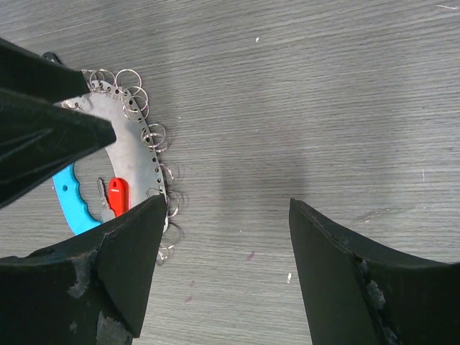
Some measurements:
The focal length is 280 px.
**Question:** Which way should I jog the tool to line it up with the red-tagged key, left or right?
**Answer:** Going by the photo, left.

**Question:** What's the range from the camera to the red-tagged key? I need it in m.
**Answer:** About 0.26 m from the camera.

